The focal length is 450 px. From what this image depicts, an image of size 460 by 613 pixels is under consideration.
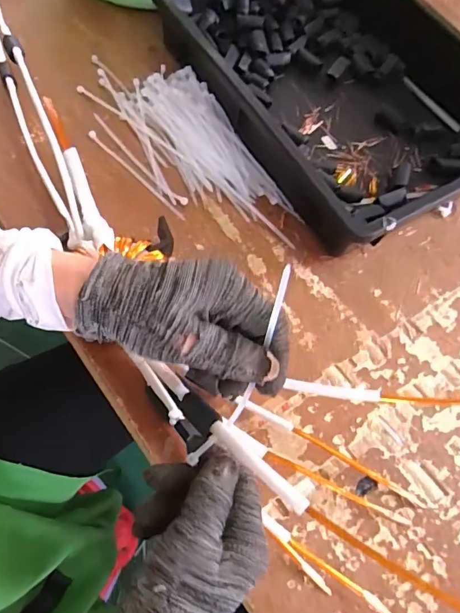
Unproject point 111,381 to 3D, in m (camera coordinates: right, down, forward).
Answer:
(-0.104, 0.066, 0.362)

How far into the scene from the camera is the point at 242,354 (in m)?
0.257

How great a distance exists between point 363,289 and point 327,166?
0.138 meters

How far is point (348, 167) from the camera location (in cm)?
50.8

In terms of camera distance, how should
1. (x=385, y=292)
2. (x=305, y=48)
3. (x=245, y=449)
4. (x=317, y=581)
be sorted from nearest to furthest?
(x=245, y=449), (x=317, y=581), (x=385, y=292), (x=305, y=48)

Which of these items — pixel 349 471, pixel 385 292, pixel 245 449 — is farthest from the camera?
pixel 385 292

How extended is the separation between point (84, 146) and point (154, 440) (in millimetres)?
322

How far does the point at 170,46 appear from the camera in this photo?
542 millimetres

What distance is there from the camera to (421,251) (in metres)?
0.483

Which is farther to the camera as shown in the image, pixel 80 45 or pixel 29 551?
pixel 80 45

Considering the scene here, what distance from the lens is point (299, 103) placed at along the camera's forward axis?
544mm

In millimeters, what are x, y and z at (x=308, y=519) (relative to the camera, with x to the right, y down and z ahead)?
(57, 168, 349)

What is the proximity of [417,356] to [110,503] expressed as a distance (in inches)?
17.09

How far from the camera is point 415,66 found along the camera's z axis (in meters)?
0.552

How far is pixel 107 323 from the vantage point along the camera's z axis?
0.802 ft

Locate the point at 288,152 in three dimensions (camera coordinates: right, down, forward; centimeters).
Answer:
(4.5, -13.4, 43.1)

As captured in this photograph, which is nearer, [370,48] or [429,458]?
[429,458]

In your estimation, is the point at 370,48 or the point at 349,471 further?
the point at 370,48

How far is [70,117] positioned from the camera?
484 millimetres

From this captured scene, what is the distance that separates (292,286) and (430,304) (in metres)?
0.127

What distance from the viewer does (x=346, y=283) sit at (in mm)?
453

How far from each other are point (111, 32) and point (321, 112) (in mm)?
267

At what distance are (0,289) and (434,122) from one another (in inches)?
18.85
